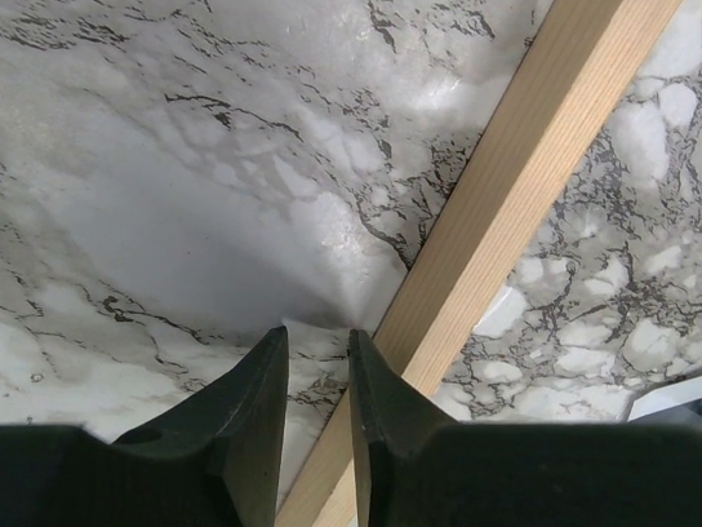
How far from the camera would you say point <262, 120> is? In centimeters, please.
About 11.5 cm.

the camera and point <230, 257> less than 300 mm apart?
Yes.

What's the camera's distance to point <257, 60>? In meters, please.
About 0.108 m.

